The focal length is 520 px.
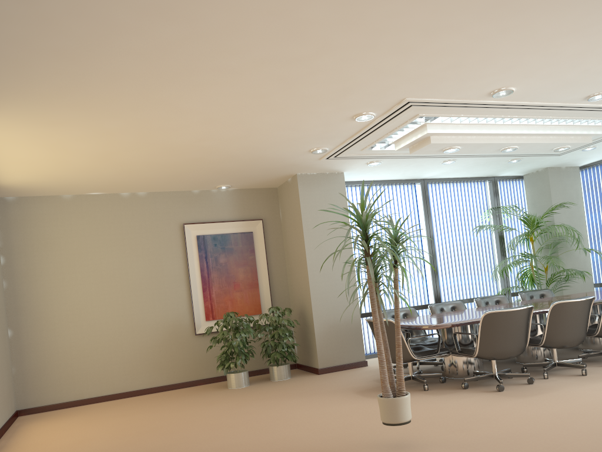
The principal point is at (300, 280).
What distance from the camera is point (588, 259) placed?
987 cm

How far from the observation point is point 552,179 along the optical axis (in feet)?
31.7

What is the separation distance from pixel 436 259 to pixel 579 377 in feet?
14.0

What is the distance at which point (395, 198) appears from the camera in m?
9.30

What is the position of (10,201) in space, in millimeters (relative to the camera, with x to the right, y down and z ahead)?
(-4068, -1113, 7254)

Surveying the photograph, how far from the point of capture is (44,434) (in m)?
5.83

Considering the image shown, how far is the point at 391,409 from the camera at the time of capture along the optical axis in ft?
12.7

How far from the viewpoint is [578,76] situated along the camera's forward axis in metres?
5.05

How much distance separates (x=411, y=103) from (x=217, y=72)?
214cm

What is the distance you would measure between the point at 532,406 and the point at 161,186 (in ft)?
18.7

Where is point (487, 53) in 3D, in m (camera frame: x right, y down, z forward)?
(1.54, -1.87, 4.27)

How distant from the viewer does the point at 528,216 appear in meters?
8.91

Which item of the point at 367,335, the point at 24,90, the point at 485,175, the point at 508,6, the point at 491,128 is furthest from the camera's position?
the point at 485,175

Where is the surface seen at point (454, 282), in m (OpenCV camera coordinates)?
(2.87, 0.03, 9.71)

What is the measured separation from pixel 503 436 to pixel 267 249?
17.5 ft

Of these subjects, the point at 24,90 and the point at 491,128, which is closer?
the point at 24,90

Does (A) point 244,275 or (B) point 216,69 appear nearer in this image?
(B) point 216,69

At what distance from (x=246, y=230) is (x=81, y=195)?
8.26 ft

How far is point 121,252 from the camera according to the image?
774 cm

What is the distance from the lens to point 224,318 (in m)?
7.26

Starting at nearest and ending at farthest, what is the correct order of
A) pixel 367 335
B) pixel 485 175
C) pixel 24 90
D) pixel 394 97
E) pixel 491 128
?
pixel 24 90 < pixel 394 97 < pixel 491 128 < pixel 367 335 < pixel 485 175

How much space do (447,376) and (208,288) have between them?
12.5 ft

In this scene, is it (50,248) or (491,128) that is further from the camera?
(50,248)
